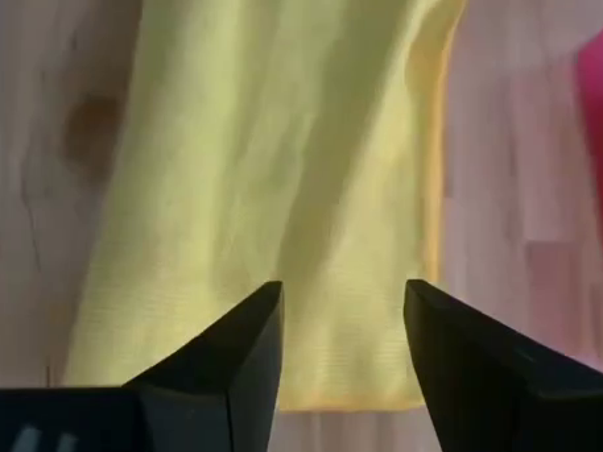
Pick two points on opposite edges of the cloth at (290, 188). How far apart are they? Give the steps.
Physical size ~ 12.7 cm
Edges: (115, 168), (439, 205)
Size in the image = sqrt((439 - 115)**2 + (205 - 168)**2) = 326 px
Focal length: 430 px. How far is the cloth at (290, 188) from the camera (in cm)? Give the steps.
Depth = focal length * physical size / size in the image = 430 * 12.7 / 326 = 16.8 cm
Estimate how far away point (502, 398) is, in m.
0.063
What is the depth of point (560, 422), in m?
0.051
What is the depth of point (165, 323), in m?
0.138
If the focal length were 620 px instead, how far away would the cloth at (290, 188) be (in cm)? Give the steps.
Depth = focal length * physical size / size in the image = 620 * 12.7 / 326 = 24.2 cm
